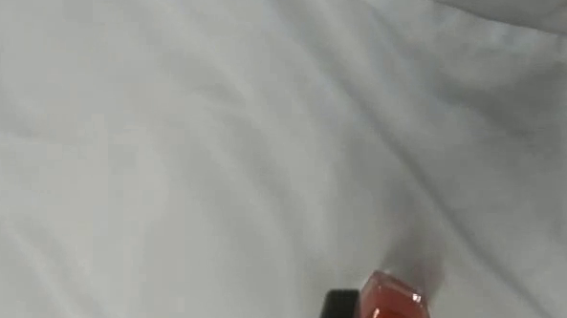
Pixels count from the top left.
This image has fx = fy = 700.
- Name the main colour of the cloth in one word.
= White
- the surface at (175, 155) further from lens than the spot located at (400, 310)
Reply YES or NO.
= YES
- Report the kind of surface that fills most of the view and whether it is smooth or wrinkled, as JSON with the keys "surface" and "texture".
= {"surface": "cloth", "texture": "wrinkled"}
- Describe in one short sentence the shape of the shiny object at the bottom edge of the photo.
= It looks blocky, with angular edges, though it is partly cut off by the bottom of the photo.
